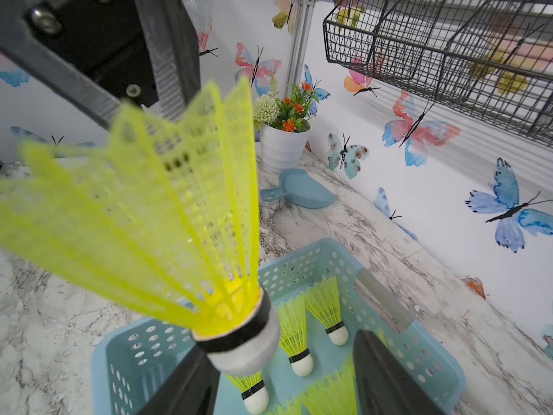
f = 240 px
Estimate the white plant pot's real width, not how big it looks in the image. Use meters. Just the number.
0.103
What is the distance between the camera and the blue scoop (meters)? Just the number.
0.591
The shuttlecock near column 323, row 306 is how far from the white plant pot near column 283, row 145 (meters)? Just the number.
0.366
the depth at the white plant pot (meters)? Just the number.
0.568
